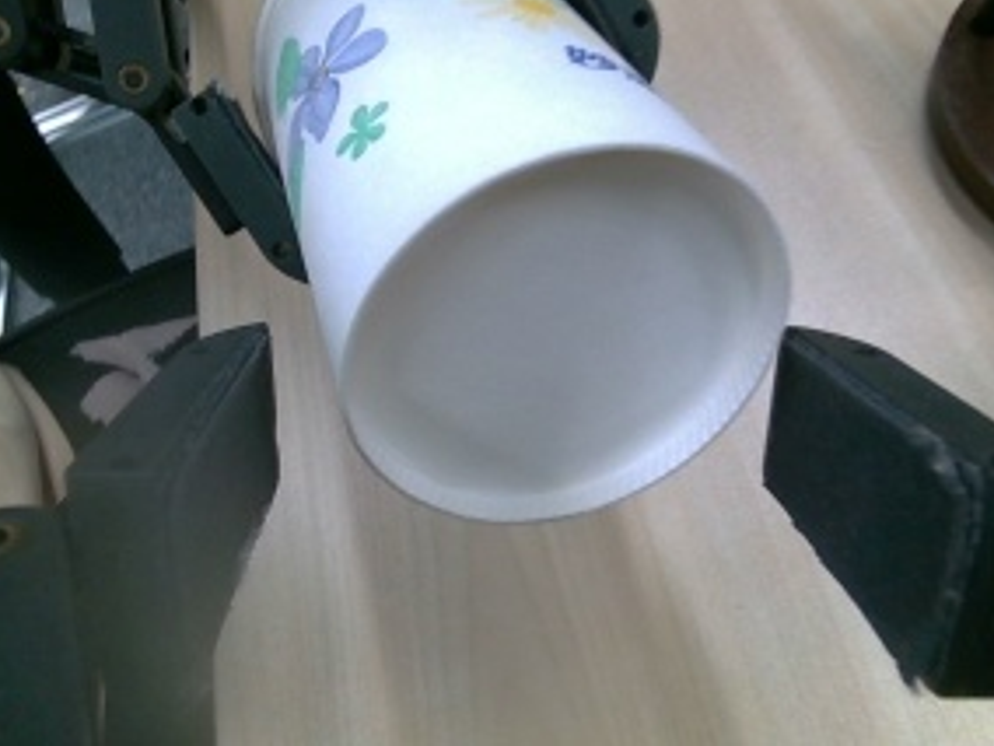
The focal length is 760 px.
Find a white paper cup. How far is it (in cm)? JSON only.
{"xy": [544, 250], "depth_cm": 8.0}
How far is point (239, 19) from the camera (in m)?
0.286
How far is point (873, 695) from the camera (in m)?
0.144
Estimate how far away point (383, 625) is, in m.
0.176
